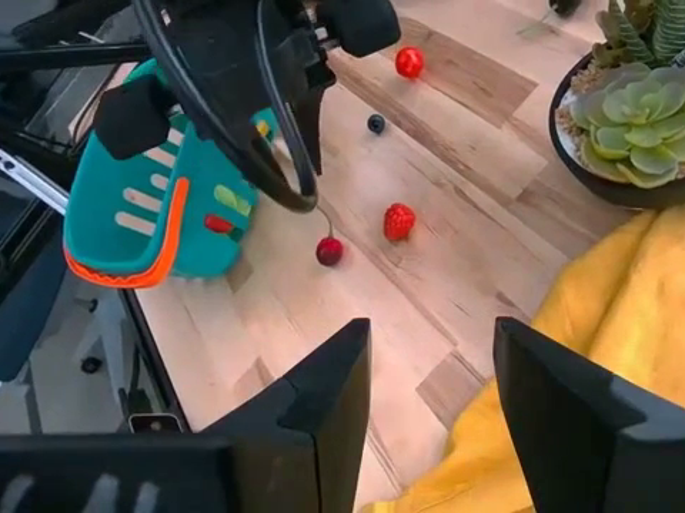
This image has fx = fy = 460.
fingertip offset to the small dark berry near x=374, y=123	left 0.029 m, up 0.024 m, forward 0.321 m
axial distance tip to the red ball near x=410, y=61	0.325 m
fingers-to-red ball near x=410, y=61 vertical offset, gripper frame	up 0.074 m
